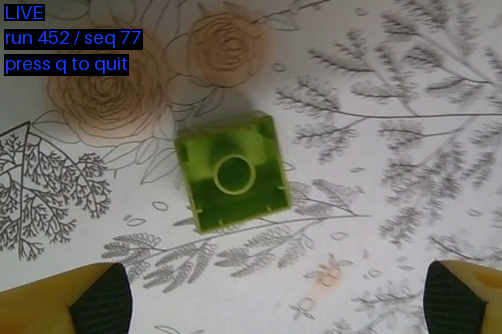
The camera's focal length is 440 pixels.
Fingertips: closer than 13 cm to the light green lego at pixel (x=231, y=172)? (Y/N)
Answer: Y
